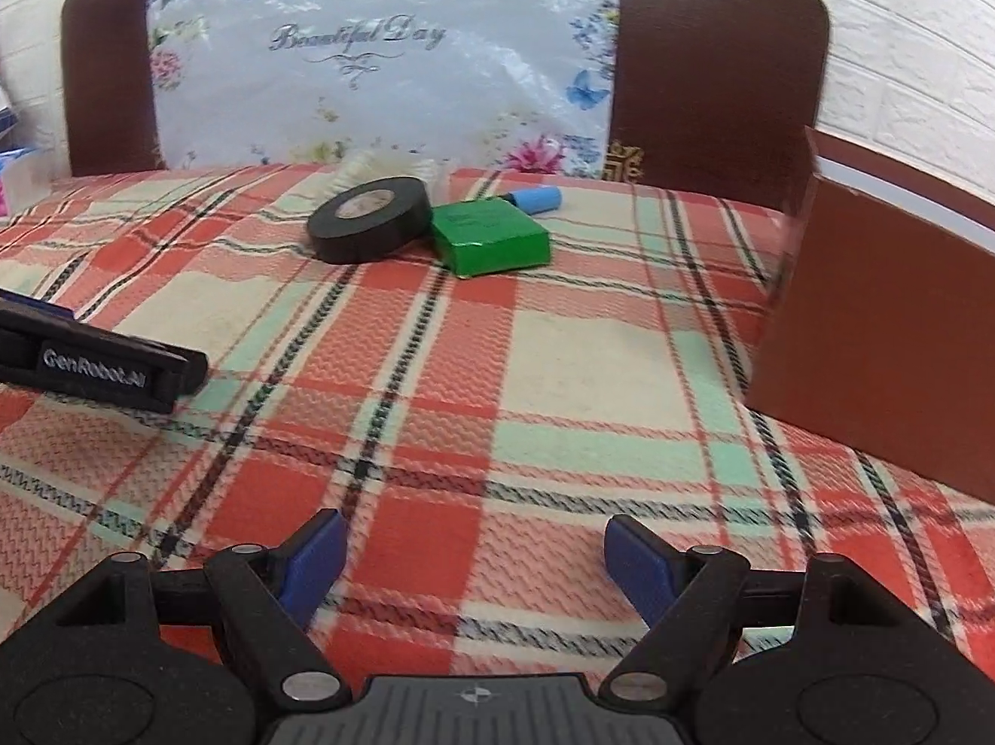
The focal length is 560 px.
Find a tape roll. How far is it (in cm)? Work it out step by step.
Position in the image: (372, 218)
Endpoints: (313, 247), (427, 195)
Apparent size = √((427 − 313)² + (247 − 195)²) = 125 px
Physical size ≈ 6.7 cm
Distance = focal length × physical size / apparent size = 560 × 6.7 / 125 = 30.0 cm
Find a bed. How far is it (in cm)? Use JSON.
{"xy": [549, 371], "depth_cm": 22.0}
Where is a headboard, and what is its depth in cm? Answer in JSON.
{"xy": [715, 70], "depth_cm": 39.0}
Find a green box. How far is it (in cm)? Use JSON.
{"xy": [490, 237], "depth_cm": 28.1}
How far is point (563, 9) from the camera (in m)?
0.380
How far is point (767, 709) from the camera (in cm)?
4.8
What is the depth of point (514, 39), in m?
0.400
